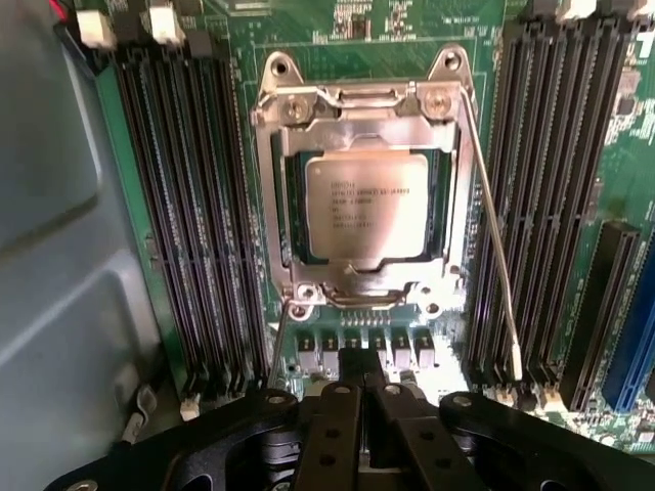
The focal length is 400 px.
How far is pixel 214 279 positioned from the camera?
0.535 ft

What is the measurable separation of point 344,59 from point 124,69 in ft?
0.23

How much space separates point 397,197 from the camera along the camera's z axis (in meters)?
0.14

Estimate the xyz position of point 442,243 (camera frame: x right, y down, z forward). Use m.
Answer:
(0.044, -0.002, 0.153)

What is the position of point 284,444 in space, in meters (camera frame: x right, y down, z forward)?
(-0.011, 0.048, 0.100)

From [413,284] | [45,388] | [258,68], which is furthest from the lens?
[413,284]

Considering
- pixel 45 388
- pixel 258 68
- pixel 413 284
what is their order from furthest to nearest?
1. pixel 413 284
2. pixel 258 68
3. pixel 45 388

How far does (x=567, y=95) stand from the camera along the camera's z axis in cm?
13.0

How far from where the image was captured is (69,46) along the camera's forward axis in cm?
11.8

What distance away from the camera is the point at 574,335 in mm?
175

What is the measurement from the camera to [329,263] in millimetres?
155

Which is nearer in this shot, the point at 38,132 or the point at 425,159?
the point at 38,132

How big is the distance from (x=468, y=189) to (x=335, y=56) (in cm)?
6.5

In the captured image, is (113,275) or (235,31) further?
(113,275)

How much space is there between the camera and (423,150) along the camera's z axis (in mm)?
137

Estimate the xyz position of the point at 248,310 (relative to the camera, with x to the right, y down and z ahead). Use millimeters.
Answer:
(-33, 25, 169)

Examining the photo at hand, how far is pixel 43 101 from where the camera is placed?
11.4cm

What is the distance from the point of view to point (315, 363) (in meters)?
0.18

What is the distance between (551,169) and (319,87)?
85 mm

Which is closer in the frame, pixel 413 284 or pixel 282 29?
pixel 282 29

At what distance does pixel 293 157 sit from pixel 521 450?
0.11 meters

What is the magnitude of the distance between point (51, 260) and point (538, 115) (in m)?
0.16

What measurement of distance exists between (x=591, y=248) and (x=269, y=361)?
142mm
